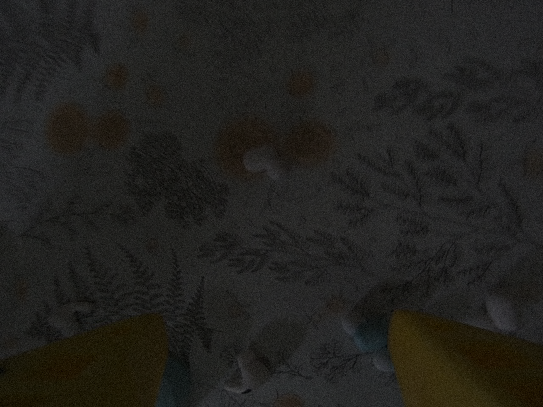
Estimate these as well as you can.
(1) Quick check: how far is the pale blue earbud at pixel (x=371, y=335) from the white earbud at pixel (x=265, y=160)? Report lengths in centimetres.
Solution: 11.4cm
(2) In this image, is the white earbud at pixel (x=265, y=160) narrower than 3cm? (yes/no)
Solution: yes
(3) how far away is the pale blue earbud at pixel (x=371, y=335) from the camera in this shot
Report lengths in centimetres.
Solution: 17.6cm
